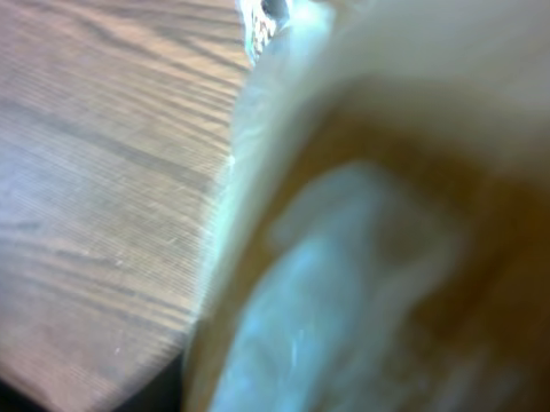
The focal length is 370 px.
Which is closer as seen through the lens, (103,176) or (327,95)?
(327,95)

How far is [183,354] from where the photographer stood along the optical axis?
8.2 centimetres

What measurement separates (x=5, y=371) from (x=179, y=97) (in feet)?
1.204

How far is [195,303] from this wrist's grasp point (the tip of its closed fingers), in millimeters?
176

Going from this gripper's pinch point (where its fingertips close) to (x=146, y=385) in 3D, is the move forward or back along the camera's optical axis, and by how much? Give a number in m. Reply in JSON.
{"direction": "back", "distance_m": 0.028}

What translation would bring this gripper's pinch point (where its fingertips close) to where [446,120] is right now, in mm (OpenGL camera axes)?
(66, 71, -60)

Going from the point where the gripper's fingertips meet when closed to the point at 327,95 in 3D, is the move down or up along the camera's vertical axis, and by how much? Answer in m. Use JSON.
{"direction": "up", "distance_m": 0.087}

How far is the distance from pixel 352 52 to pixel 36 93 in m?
0.221

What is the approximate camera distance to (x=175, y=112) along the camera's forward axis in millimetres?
219

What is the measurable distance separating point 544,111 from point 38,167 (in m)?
0.316

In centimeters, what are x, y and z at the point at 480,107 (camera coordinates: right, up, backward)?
(8.6, 4.1, -14.8)

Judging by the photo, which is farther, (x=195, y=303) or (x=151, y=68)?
(x=195, y=303)

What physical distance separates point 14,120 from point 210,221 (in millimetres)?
172

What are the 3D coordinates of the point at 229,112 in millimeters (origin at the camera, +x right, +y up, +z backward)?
(-24, 51, -204)

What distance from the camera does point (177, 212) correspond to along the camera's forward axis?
0.240m

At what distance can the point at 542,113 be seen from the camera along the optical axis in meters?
0.137

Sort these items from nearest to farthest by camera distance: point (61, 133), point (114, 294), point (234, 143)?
point (234, 143)
point (61, 133)
point (114, 294)

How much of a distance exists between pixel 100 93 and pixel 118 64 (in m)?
0.024

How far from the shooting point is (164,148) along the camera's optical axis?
0.756 ft

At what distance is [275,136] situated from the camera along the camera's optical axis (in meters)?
0.190

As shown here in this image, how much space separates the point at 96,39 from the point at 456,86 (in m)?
0.205

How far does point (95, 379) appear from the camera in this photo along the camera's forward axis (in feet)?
1.099

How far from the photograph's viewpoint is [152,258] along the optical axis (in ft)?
0.857

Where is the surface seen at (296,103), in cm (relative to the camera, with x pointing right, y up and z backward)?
(1.1, 5.1, -18.3)

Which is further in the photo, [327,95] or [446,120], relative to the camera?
[327,95]

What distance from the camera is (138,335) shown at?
0.292 metres

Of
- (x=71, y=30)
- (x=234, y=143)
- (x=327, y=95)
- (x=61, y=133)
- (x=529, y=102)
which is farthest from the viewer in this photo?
(x=61, y=133)
